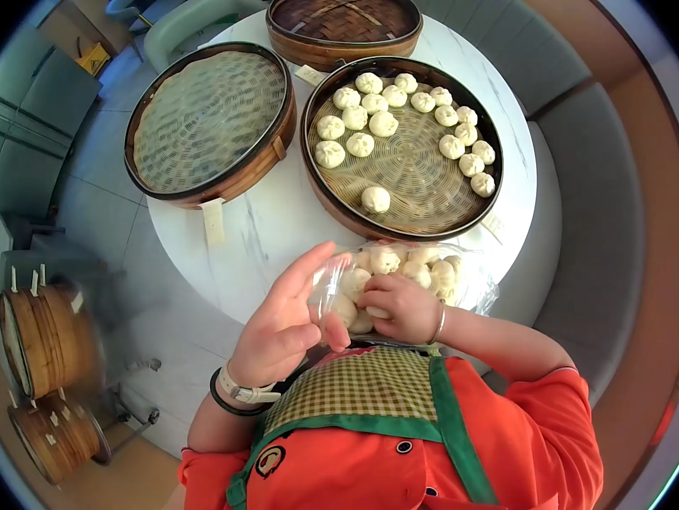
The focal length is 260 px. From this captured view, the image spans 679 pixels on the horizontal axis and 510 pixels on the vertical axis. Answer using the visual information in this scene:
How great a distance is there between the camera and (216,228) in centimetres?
46.0

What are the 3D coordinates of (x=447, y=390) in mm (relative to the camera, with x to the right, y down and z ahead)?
(98, 121, 197)

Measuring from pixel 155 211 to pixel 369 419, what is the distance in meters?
0.62

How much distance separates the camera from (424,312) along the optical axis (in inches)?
11.97

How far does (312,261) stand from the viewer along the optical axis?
21.2 centimetres

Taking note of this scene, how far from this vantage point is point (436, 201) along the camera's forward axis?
1.540 feet

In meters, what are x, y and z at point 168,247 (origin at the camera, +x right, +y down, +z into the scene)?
(-0.397, -0.021, 0.510)

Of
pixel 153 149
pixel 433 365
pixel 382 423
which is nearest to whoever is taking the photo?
pixel 382 423

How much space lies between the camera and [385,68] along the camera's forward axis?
1.533 feet

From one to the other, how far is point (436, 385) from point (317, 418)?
0.12 m

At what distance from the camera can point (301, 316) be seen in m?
0.23

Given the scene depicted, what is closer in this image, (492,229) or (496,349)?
(496,349)

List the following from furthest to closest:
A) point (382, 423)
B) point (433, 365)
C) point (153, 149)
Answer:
point (153, 149), point (433, 365), point (382, 423)

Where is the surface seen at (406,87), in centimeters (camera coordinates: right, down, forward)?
(14.3, -35.6, 45.7)

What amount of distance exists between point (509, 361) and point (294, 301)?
0.28 meters

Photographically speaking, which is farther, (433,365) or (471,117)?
(471,117)

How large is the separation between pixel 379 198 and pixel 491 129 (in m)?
0.32

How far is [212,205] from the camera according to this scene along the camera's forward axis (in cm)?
45.7

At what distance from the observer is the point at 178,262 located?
513 mm

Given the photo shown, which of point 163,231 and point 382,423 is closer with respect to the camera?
point 382,423

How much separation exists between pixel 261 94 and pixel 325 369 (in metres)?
0.54

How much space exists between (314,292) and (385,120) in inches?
14.68

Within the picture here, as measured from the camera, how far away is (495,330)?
288 millimetres
